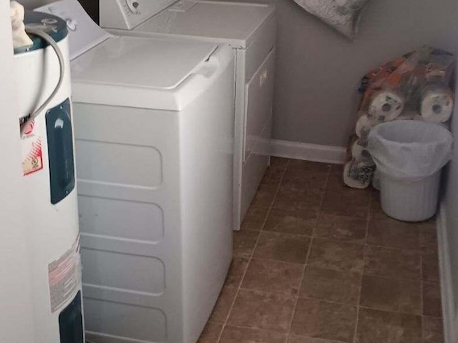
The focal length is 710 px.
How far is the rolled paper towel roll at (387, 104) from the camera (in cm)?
305.7
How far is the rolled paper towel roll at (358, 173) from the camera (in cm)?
324.6
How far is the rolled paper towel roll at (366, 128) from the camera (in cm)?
312.1
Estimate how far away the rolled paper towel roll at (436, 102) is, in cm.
293.9
